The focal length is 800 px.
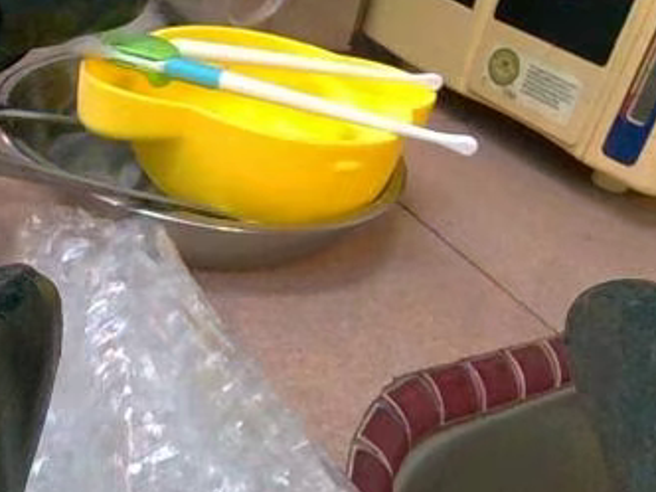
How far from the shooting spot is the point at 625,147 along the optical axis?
38.3 centimetres

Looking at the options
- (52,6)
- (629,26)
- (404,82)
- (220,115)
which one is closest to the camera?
(52,6)

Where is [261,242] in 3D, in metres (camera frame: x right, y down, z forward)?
(-0.023, -0.001, 0.263)

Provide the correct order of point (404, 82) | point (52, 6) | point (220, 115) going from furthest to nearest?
point (404, 82) → point (220, 115) → point (52, 6)

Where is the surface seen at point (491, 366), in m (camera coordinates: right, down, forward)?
(0.054, 0.041, 0.274)

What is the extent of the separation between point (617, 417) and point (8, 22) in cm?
19.0

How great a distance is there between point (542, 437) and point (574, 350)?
0.685 feet

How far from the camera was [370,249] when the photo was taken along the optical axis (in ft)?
1.049

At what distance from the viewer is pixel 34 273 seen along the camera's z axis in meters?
0.095

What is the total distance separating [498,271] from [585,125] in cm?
10.8

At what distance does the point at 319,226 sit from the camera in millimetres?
272

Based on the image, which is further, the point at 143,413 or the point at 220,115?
the point at 220,115

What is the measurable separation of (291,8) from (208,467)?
0.372 m

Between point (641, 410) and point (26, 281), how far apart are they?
7.1 centimetres

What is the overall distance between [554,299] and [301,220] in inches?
4.48

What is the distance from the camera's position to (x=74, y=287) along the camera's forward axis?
17.4 centimetres

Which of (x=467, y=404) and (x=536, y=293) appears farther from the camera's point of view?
(x=536, y=293)

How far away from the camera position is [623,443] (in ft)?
0.305

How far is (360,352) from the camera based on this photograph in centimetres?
26.0

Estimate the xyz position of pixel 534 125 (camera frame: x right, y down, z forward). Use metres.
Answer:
(0.103, -0.061, 0.417)

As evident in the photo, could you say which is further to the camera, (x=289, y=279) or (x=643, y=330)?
(x=289, y=279)

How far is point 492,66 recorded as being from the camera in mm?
430

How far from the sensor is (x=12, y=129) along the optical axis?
26.2cm
